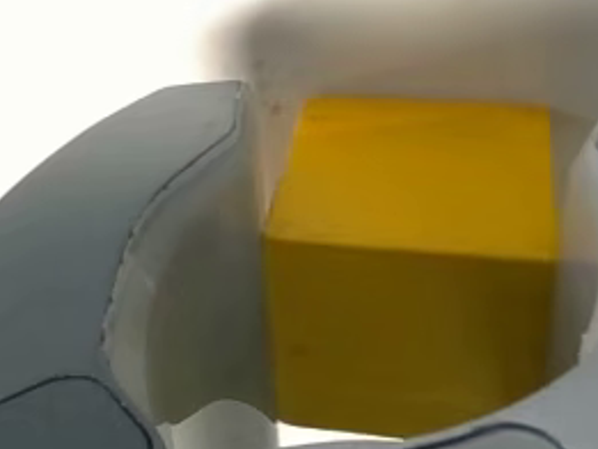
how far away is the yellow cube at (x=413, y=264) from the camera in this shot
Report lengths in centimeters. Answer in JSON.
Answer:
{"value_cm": 11.9}
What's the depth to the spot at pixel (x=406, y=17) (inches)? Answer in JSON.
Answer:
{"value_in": 5.6}
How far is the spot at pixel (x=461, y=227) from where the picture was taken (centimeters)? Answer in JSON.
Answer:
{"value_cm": 12.1}
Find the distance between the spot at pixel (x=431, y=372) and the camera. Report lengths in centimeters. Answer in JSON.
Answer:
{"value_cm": 12.6}
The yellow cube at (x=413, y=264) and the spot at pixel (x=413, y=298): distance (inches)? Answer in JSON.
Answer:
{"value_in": 0.2}
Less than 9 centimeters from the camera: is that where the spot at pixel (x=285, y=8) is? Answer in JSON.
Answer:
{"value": false}
